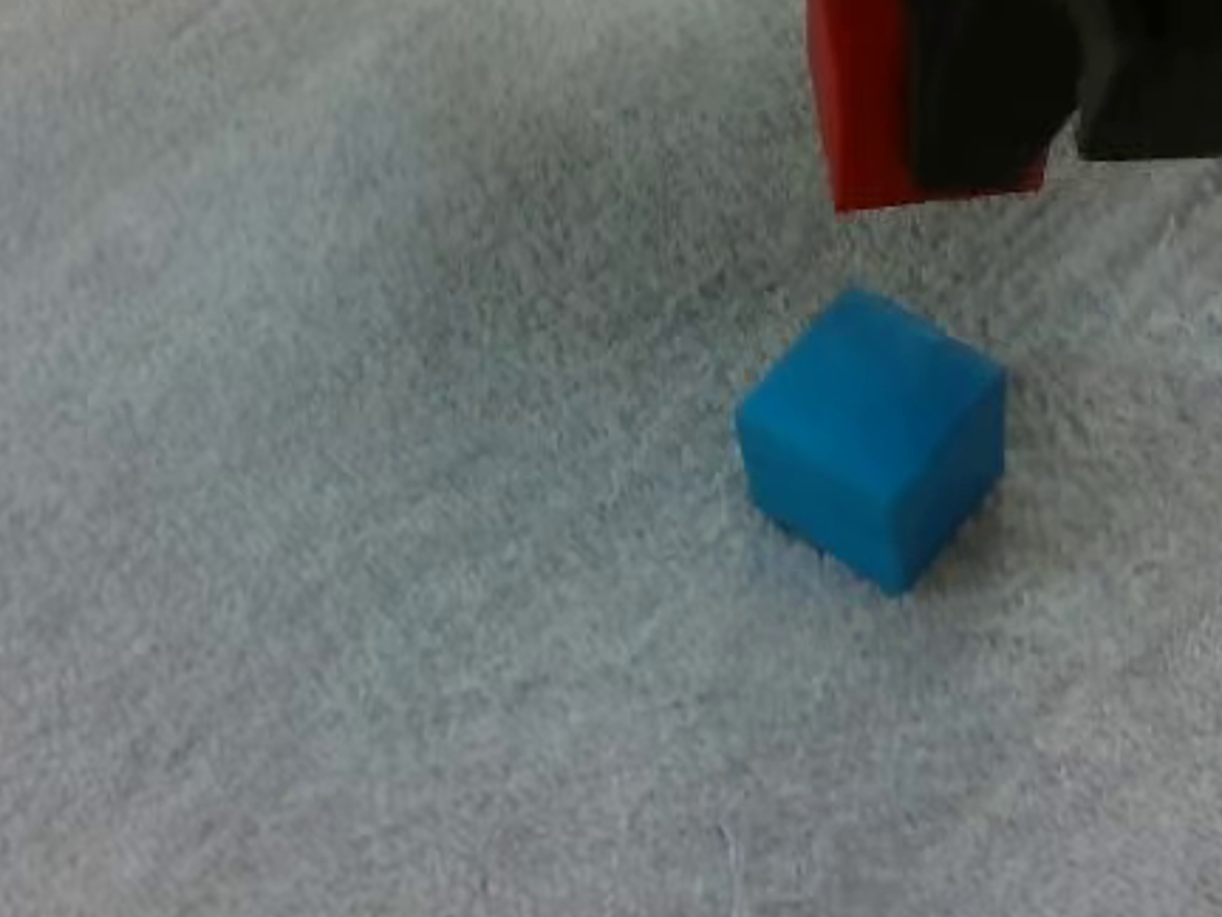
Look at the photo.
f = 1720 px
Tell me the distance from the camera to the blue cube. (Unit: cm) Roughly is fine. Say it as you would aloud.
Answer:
Thirty-five centimetres.
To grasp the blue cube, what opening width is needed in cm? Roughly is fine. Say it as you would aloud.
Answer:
Six centimetres.
